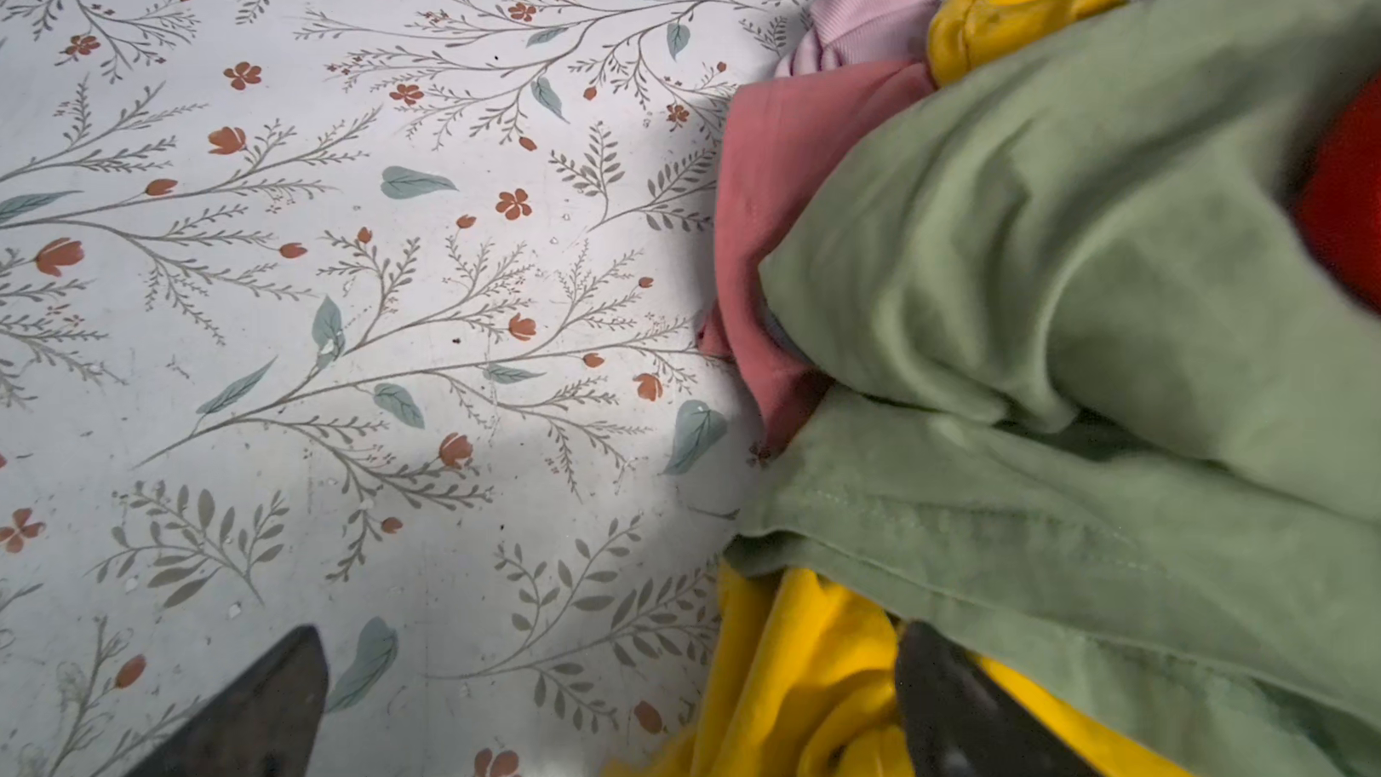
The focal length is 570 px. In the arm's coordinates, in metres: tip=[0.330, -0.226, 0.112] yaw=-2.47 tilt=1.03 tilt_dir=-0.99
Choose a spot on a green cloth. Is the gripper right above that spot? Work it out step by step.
Green cloth: at (1042, 256)
Spot straight below the gripper: (554, 687)
Offset right in the image: about 0.106 m
Offset up in the image: about 0.080 m
Image right, in the arm's axes = (cos(yaw), sin(yaw)) = (cos(-2.47), sin(-2.47)) = (-0.783, -0.622)
Image up, in the arm's axes = (-sin(yaw), cos(yaw)) = (0.622, -0.783)
Move = offset right * image right + offset up * image up = 0.106 * (-0.783, -0.622) + 0.080 * (0.622, -0.783) = (-0.033, -0.129) m
Target = tip + move = (0.330, -0.226) + (-0.033, -0.129) = (0.297, -0.355) m
Length of the move = sqrt((-0.033)^2 + (-0.129)^2) = 0.133 m
Lined up (within 0.02 m)? 0.133 >= 0.02, so no
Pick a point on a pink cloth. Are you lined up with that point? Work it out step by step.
Pink cloth: at (798, 122)
Spot straight below the gripper: (554, 687)
Offset right in the image: about 0.087 m
Offset up in the image: about 0.183 m
Image right, in the arm's axes = (cos(yaw), sin(yaw)) = (cos(-2.47), sin(-2.47)) = (-0.783, -0.622)
Image up, in the arm's axes = (-sin(yaw), cos(yaw)) = (0.622, -0.783)
Move = offset right * image right + offset up * image up = 0.087 * (-0.783, -0.622) + 0.183 * (0.622, -0.783) = (0.046, -0.197) m
Target = tip + move = (0.330, -0.226) + (0.046, -0.197) = (0.376, -0.423) m
Length of the move = sqrt(0.046^2 + (-0.197)^2) = 0.202 m
Lined up (within 0.02 m)? 0.202 >= 0.02, so no
